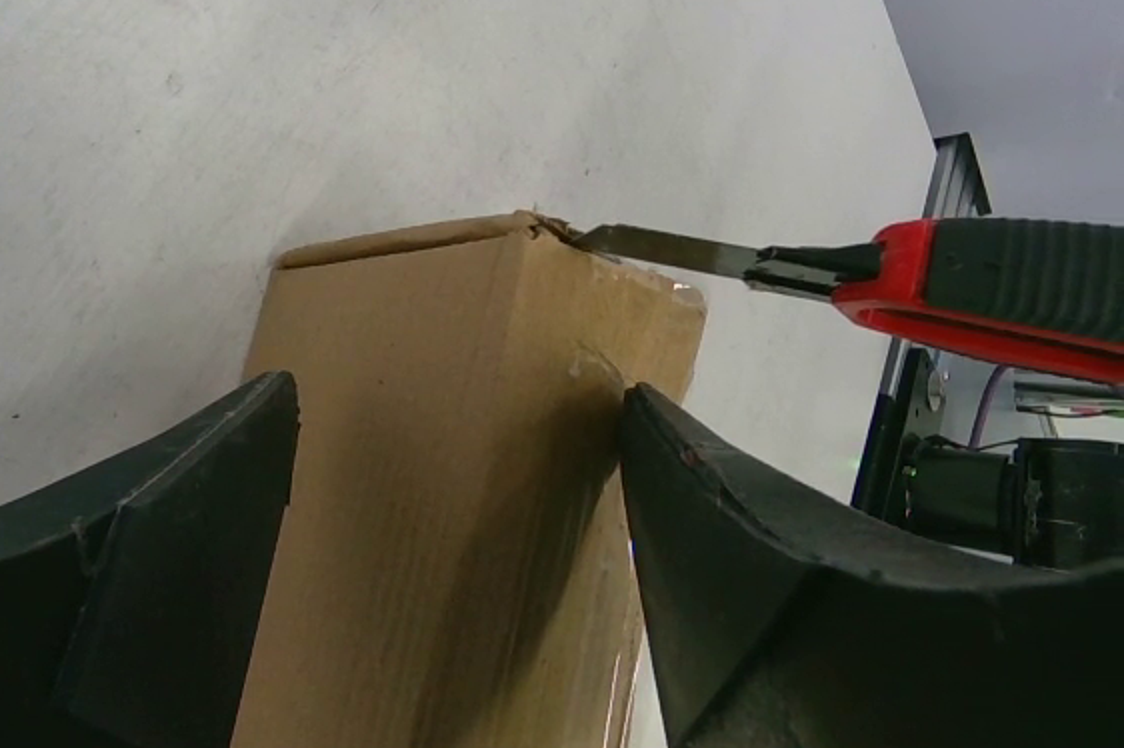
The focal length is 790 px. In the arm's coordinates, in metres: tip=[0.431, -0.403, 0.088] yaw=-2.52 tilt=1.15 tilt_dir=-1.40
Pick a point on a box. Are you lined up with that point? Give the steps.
Box: pixel (451, 633)
Going straight down, the gripper lands at: (453, 397)
Error right in the image ≈ -0.017 m
Error up in the image ≈ -0.036 m
Image right, in the arm's axes = (cos(yaw), sin(yaw)) = (cos(-2.52), sin(-2.52)) = (-0.813, -0.582)
Image up, in the arm's axes = (-sin(yaw), cos(yaw)) = (0.582, -0.813)
Move = error right × image right + error up × image up = -0.017 × (-0.813, -0.582) + (-0.036) × (0.582, -0.813) = (-0.007, 0.039) m
New position = tip + move = (0.431, -0.403) + (-0.007, 0.039) = (0.424, -0.364) m
Distance to move = √((-0.007)² + 0.039²) = 0.040 m
Lined up (within 0.02 m)? 0.040 ≥ 0.02, so no
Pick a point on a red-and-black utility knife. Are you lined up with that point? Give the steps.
Red-and-black utility knife: pixel (1019, 293)
Going straight down, the gripper lands at: (453, 397)
Error right in the image ≈ 0.034 m
Error up in the image ≈ 0.017 m
Image right, in the arm's axes = (cos(yaw), sin(yaw)) = (cos(-2.52), sin(-2.52)) = (-0.813, -0.582)
Image up, in the arm's axes = (-sin(yaw), cos(yaw)) = (0.582, -0.813)
Move = error right × image right + error up × image up = 0.034 × (-0.813, -0.582) + 0.017 × (0.582, -0.813) = (-0.018, -0.034) m
New position = tip + move = (0.431, -0.403) + (-0.018, -0.034) = (0.413, -0.437) m
Distance to move = √((-0.018)² + (-0.034)²) = 0.038 m
Lined up (within 0.02 m)? 0.038 ≥ 0.02, so no
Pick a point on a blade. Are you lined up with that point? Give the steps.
Blade: pixel (611, 239)
Going straight down, the gripper lands at: (453, 397)
Error right in the image ≈ 0.016 m
Error up in the image ≈ 0.029 m
Image right, in the arm's axes = (cos(yaw), sin(yaw)) = (cos(-2.52), sin(-2.52)) = (-0.813, -0.582)
Image up, in the arm's axes = (-sin(yaw), cos(yaw)) = (0.582, -0.813)
Move = error right × image right + error up × image up = 0.016 × (-0.813, -0.582) + 0.029 × (0.582, -0.813) = (0.004, -0.033) m
New position = tip + move = (0.431, -0.403) + (0.004, -0.033) = (0.435, -0.436) m
Distance to move = √(0.004² + (-0.033)²) = 0.033 m
Lined up (within 0.02 m)? 0.033 ≥ 0.02, so no
